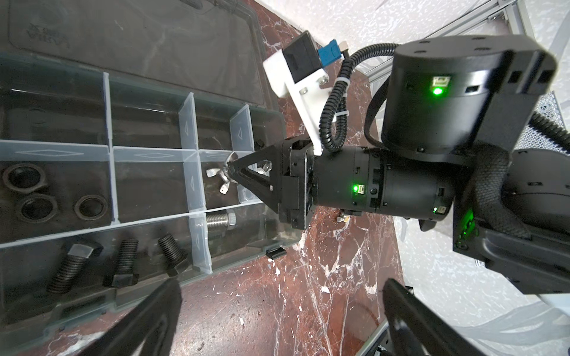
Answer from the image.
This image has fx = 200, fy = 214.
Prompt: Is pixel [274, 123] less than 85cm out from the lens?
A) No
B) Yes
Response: B

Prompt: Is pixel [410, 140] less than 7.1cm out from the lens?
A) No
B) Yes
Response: A

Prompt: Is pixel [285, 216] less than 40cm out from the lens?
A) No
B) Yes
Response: B

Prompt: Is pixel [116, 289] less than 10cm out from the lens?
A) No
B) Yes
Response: A

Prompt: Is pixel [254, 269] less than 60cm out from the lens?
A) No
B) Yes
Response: B

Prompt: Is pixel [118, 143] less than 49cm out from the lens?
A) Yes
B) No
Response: A

